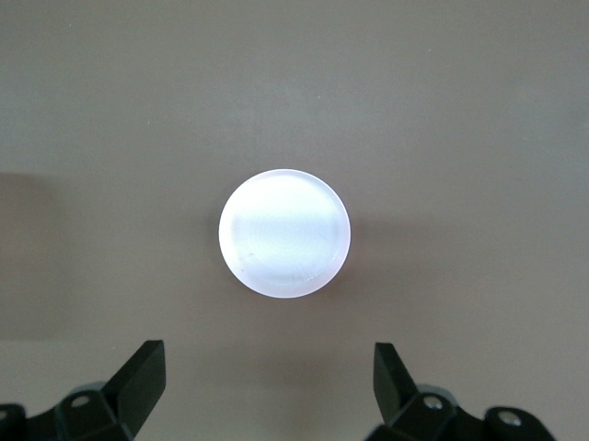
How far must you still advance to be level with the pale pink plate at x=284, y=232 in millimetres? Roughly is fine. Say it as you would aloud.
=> three hundred fifty-eight millimetres
